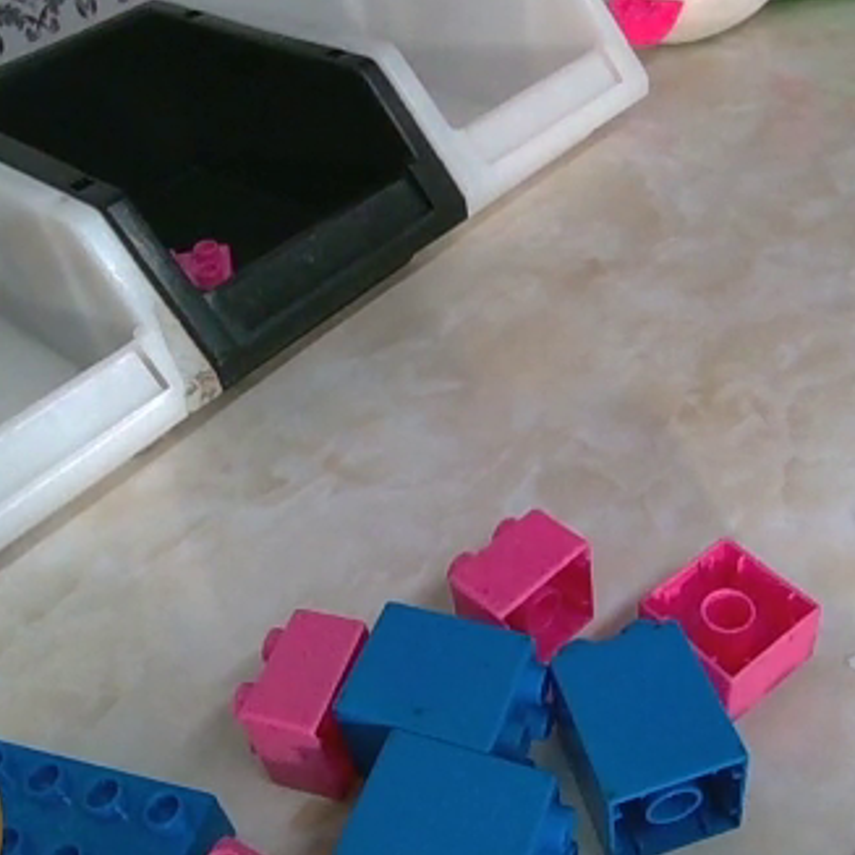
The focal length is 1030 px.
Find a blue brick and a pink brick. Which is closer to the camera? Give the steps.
Blue brick: at (652, 743), depth ≈ 21.7 cm
Pink brick: at (751, 626), depth ≈ 24.8 cm
Comparison: 21.7 < 24.8
Closer: blue brick
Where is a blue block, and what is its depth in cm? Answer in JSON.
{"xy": [100, 848], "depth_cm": 22.5}
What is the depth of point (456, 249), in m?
0.422
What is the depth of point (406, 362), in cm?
37.2
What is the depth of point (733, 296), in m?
0.380
